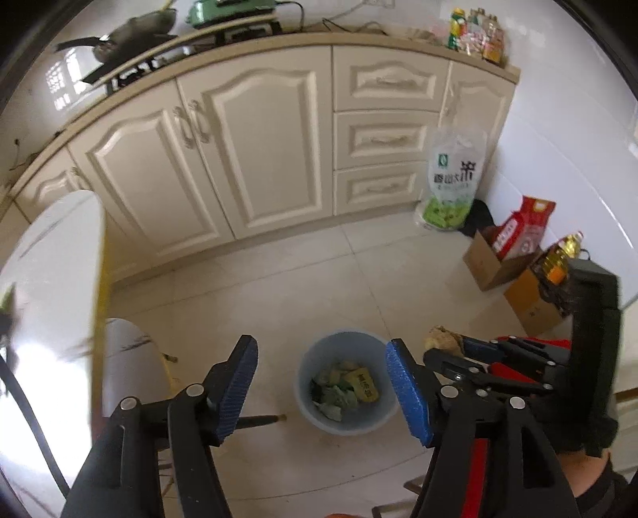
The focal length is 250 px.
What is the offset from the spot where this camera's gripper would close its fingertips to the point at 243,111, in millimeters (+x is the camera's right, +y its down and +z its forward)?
(-208, -484, 411)

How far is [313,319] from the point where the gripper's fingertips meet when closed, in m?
0.72

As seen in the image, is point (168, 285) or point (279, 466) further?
point (168, 285)

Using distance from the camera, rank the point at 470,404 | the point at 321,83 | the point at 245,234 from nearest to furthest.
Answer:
the point at 470,404 < the point at 321,83 < the point at 245,234

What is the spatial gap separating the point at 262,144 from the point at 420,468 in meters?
1.08

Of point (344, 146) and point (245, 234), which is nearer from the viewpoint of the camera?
point (344, 146)

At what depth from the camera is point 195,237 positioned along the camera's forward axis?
0.86 m

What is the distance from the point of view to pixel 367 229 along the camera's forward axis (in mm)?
1055

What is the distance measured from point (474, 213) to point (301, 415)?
3.717 feet

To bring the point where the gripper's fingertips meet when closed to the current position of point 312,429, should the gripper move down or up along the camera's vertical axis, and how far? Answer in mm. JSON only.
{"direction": "down", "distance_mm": 412}

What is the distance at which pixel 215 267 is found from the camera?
0.97 meters

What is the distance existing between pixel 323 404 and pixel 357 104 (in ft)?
2.86

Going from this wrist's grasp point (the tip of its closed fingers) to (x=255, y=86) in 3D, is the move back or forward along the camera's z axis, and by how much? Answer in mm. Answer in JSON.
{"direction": "forward", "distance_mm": 359}

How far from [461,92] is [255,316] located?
3.568 ft

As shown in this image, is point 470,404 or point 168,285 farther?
point 168,285

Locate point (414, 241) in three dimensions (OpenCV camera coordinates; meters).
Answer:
(0.406, -0.161, 1.018)

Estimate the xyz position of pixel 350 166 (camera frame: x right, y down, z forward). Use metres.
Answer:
(0.105, -0.389, 0.803)

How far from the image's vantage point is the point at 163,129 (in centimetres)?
49.3

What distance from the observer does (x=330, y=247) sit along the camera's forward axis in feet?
3.31

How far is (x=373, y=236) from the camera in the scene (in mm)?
1035

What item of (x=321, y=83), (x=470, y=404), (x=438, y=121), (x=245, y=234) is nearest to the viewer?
(x=470, y=404)

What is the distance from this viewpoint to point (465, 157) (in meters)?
0.74

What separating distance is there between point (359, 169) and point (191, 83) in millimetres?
621

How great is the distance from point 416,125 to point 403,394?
88.7 cm

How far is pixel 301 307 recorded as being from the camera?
0.87m

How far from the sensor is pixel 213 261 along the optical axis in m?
0.99

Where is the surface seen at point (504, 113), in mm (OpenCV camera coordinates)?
(757, -679, 648)
